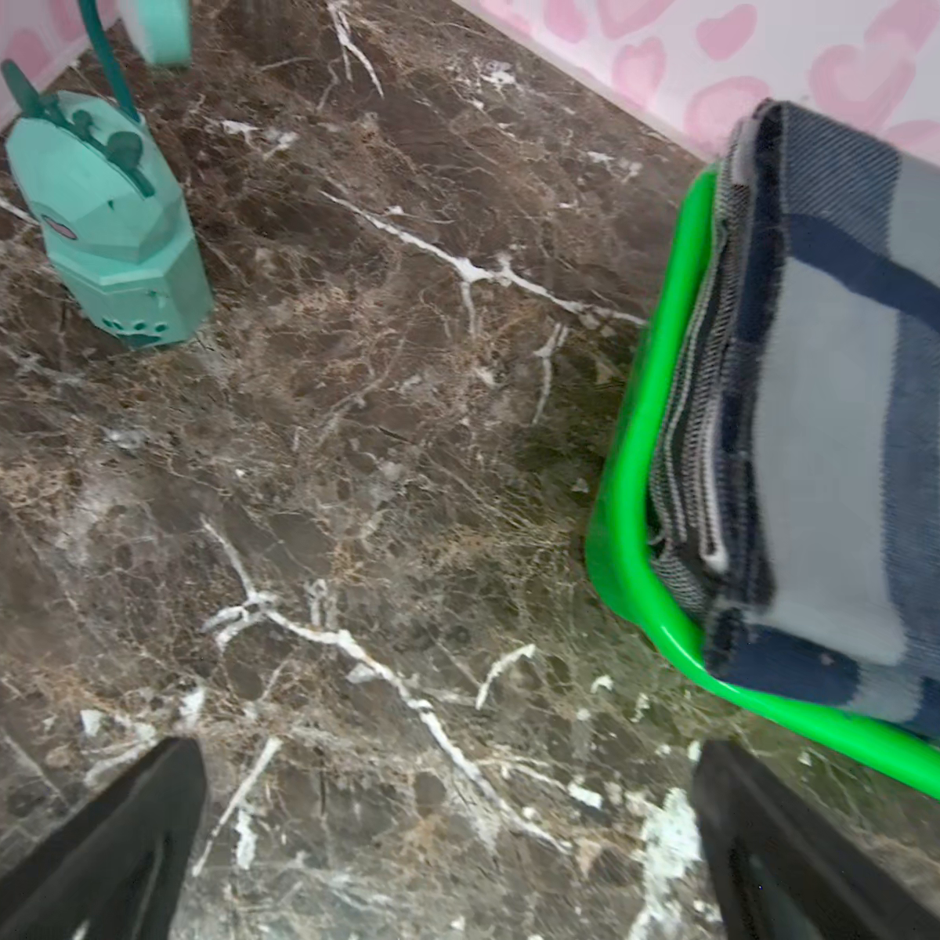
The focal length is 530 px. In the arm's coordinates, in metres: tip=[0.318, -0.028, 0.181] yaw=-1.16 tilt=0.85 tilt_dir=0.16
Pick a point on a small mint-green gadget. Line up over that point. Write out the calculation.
Small mint-green gadget: pixel (110, 236)
Spot straight below the gripper: (356, 708)
Error right in the picture ≈ -0.112 m
Error up in the picture ≈ 0.167 m
Picture right, in the arm's axes = (cos(yaw), sin(yaw)) = (cos(-1.16), sin(-1.16)) = (0.399, -0.917)
Picture up, in the arm's axes = (-sin(yaw), cos(yaw)) = (0.917, 0.399)
Move = error right · picture right + error up · picture up = -0.112 · (0.399, -0.917) + 0.167 · (0.917, 0.399) = (0.108, 0.169) m
Goal = tip + move = (0.318, -0.028) + (0.108, 0.169) = (0.426, 0.141) m
Distance to move = √(0.108² + 0.169²) = 0.201 m
Lined up before moving (within 0.02 m)? 0.201 ≥ 0.02, so no
